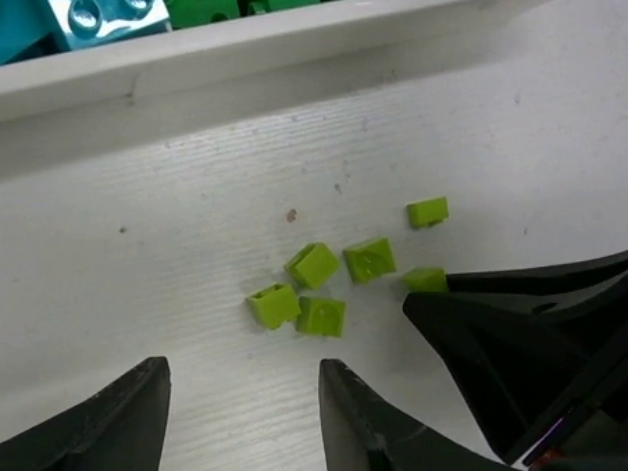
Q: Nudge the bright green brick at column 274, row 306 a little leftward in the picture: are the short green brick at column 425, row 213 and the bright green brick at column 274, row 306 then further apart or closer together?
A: further apart
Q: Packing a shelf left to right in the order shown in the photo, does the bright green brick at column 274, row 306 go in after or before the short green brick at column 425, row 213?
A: before
